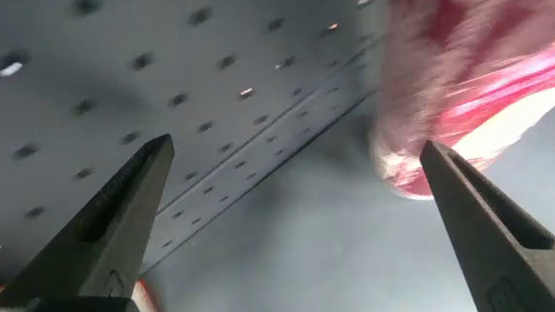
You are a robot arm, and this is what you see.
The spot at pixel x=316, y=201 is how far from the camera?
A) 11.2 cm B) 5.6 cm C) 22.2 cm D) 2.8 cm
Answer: C
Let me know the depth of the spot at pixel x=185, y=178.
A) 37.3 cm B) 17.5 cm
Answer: B
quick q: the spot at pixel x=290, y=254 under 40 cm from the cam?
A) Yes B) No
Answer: A
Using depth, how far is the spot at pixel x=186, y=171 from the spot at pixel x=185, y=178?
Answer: 0.7 cm
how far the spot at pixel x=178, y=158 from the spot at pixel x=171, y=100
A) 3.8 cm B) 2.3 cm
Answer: A
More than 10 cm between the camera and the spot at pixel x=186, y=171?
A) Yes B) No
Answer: A
